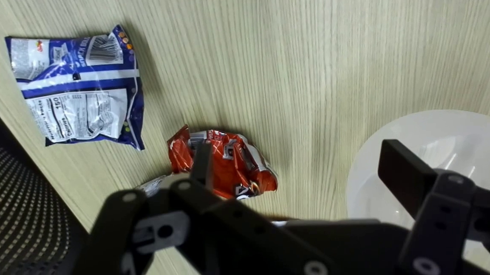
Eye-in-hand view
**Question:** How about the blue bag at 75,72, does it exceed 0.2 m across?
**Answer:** No

